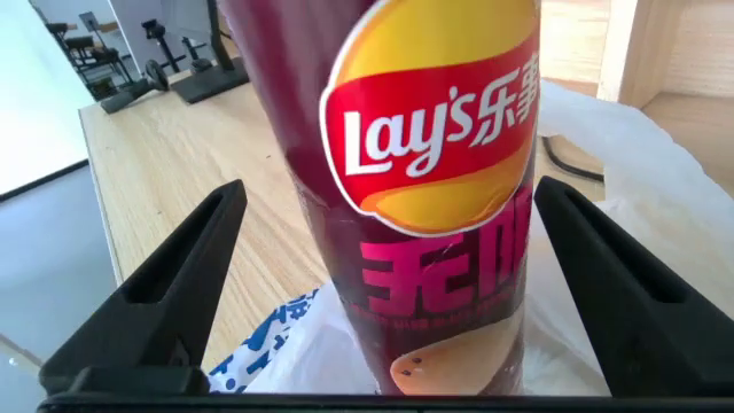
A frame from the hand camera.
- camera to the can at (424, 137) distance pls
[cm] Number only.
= 7.0
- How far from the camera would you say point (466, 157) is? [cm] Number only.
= 7.4
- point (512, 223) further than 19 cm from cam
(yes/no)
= No
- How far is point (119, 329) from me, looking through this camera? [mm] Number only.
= 68
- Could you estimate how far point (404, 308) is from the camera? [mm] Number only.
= 93
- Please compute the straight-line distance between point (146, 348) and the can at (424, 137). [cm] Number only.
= 6.3
